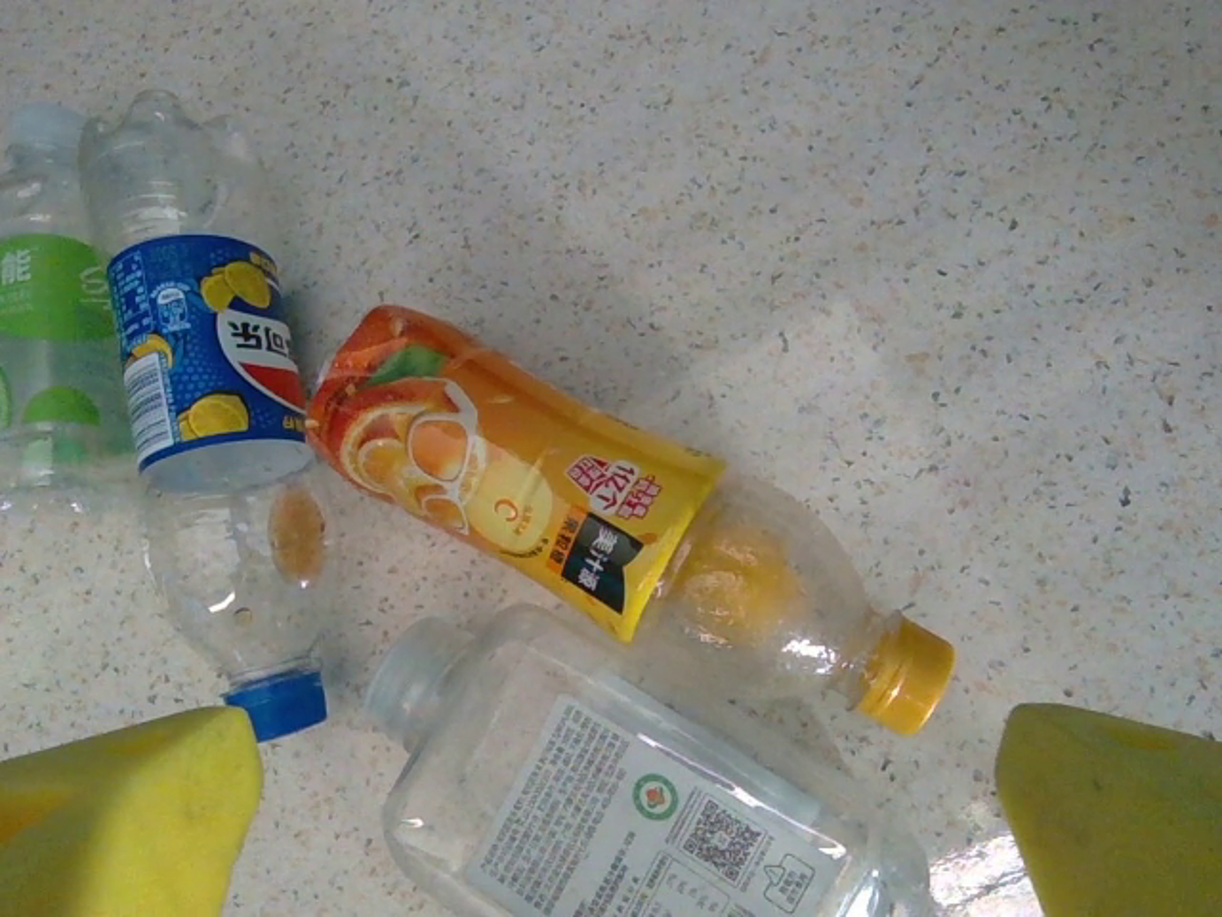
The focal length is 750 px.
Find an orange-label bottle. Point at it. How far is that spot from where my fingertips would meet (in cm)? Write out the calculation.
Where the fingertips would meet: pixel (625, 743), depth ≈ 9.3 cm
Orange-label bottle: pixel (426, 419), depth ≈ 22.1 cm
Forward = object depth - fingertip depth = 22.1 - 9.3 = 12.8 cm
Right of the fingertips ≈ -5.7 cm
Down from the fingertips ≈ -4.8 cm
Straight-line distance = √(forward² + right² + down²) = √(12.8² + (-5.7)² + (-4.8)²) = 14.8 cm
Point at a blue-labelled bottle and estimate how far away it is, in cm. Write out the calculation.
Location: (172, 182)
Edges: (159, 91), (273, 737)
Size in the image = √((273 - 159)² + (737 - 91)²) = 656 px
True size ≈ 22.9 cm
Distance = focal length × true size / size in the image = 750 × 22.9 / 656 = 26.2 cm
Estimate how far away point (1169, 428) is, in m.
0.235
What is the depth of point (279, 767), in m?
0.279
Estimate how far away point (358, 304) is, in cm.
30.0
